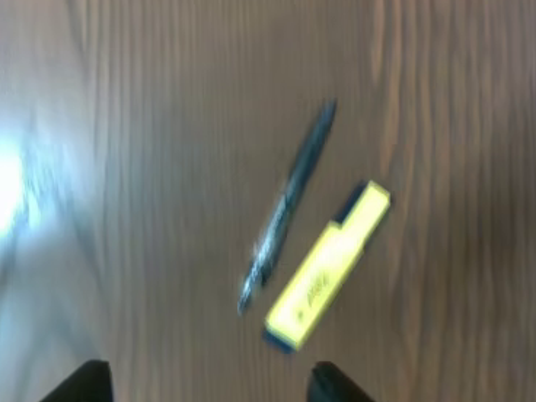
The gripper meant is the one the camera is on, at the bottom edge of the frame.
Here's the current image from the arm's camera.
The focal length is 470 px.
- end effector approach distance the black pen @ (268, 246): 18.9 cm.
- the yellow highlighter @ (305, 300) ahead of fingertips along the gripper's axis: 16.9 cm.
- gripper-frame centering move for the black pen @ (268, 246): 3.9 cm to the right; 7.3 cm down.
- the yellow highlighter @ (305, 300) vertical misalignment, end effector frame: 10.0 cm down.
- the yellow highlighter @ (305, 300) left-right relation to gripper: Right.
